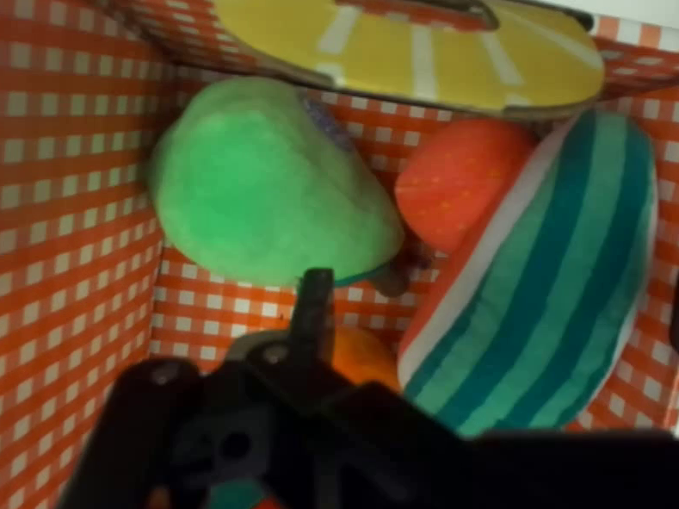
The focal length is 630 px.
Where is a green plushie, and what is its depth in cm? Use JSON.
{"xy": [264, 181], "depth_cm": 17.5}
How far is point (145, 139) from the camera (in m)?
0.208
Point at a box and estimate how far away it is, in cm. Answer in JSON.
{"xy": [31, 181], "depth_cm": 15.4}
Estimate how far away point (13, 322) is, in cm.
15.7
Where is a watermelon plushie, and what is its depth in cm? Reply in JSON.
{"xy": [540, 284], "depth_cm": 15.8}
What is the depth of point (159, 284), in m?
0.245
